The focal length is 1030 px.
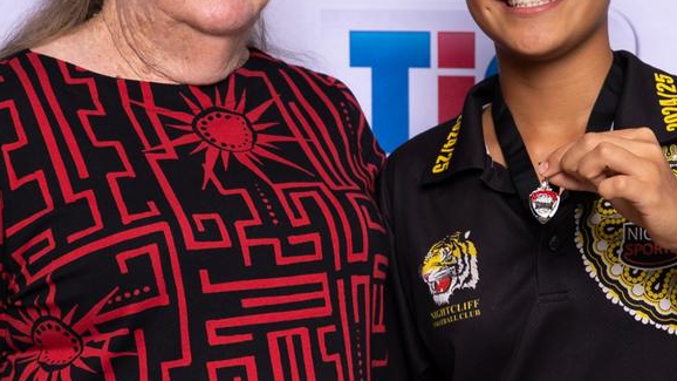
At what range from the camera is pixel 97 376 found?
0.94m

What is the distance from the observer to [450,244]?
102 cm

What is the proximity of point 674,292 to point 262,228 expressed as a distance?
39 centimetres

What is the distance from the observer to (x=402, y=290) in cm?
109

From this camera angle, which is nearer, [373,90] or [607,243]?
[607,243]

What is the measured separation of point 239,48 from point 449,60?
1.58 ft

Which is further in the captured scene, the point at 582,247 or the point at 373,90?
the point at 373,90

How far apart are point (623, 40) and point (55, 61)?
0.81m

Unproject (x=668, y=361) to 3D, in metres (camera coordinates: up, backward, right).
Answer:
(-0.16, -0.92, 0.30)

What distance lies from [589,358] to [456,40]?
0.68m

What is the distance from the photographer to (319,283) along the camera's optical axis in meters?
1.00

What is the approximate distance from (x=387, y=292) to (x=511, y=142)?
22cm

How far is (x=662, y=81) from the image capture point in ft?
3.27

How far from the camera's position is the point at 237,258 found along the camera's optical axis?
96cm

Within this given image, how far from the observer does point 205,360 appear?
3.10ft

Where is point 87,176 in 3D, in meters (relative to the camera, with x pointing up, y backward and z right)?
(0.01, -0.96, -0.23)

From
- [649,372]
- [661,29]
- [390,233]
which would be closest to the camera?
[649,372]

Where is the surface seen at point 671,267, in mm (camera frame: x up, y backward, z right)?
(-72, -938, 309)

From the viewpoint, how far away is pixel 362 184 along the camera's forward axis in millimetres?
1106

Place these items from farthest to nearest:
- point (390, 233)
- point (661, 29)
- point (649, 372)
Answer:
point (661, 29), point (390, 233), point (649, 372)

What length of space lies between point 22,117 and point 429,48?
2.27 ft

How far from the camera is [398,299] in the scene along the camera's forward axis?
110 centimetres
